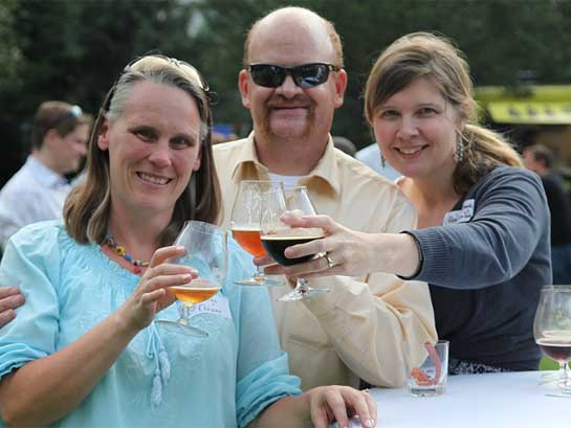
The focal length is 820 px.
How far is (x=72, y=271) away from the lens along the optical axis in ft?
8.08

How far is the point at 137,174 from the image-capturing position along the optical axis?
8.30ft

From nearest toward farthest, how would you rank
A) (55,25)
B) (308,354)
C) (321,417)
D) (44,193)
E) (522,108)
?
(321,417)
(308,354)
(44,193)
(522,108)
(55,25)

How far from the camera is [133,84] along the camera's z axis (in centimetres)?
257

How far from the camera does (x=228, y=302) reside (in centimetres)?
260

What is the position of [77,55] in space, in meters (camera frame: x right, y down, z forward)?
(-5.19, -3.94, 20.47)

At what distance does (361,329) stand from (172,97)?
3.10 ft

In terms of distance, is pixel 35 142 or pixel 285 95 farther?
pixel 35 142

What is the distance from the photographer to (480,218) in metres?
2.81

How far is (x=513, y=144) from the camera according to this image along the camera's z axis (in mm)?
4053

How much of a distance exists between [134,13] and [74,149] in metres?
15.2

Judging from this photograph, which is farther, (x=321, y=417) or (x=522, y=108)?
(x=522, y=108)

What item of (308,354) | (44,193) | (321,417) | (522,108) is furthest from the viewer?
(522,108)

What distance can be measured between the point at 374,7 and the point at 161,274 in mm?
14633

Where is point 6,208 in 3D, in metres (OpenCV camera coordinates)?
(-2.40, -0.05, 7.10)

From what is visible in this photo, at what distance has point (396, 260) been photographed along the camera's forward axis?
92.1 inches

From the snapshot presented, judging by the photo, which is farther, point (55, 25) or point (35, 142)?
point (55, 25)

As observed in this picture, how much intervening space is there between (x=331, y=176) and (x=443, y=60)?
0.66 meters

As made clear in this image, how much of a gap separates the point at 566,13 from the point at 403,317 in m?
16.5

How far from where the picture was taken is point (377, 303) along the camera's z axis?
273 cm

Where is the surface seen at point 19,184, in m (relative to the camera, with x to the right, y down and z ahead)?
(-2.29, -0.25, 7.07)

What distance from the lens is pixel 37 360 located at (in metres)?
2.27

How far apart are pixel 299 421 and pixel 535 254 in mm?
1334
